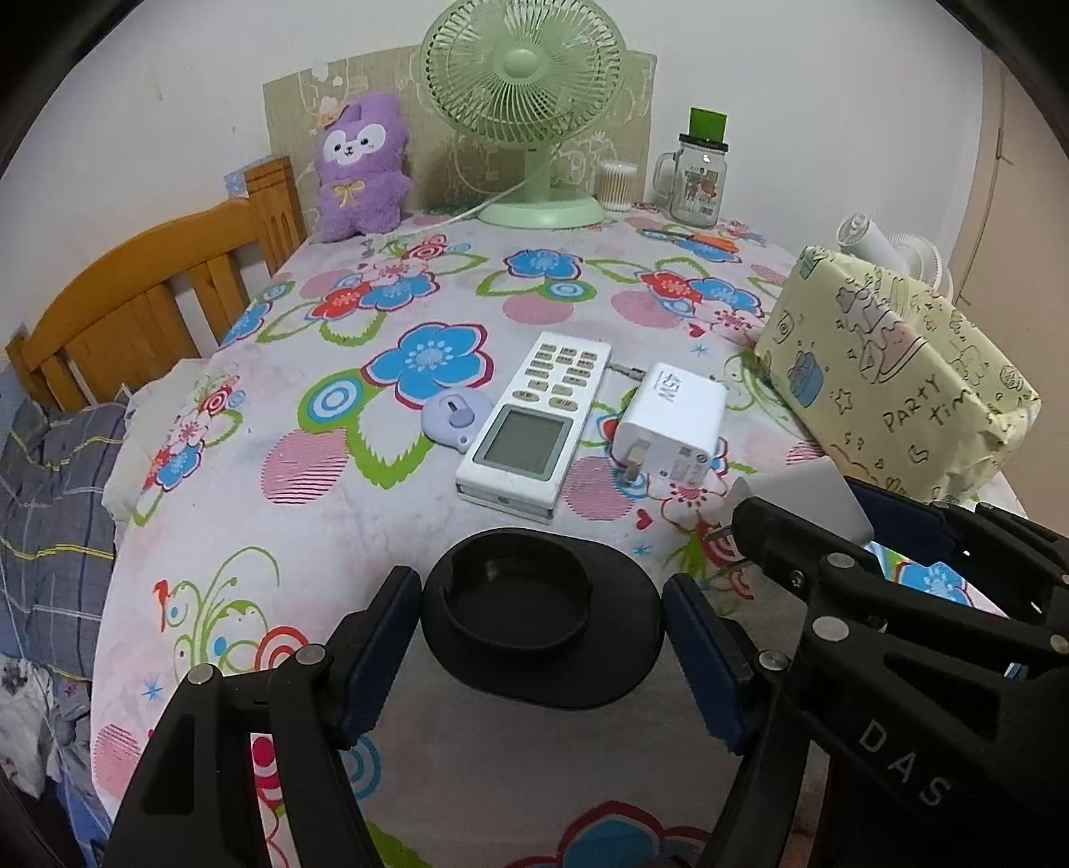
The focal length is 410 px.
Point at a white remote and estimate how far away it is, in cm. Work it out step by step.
Location: (536, 421)
Endpoints: (494, 406), (580, 437)
Apparent size = sqrt((580 - 494)^2 + (437 - 406)^2) = 91 px
Physical size: about 4.4 cm
Depth = focal length * physical size / apparent size = 410 * 4.4 / 91 = 19.8 cm
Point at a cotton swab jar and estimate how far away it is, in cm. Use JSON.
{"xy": [618, 183], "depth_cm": 48.7}
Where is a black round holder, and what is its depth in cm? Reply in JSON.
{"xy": [542, 630], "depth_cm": 10.5}
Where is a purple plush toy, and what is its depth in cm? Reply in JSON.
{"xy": [359, 173], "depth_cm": 38.9}
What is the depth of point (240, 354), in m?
0.27
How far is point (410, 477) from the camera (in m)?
0.19
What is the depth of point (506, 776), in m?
0.11
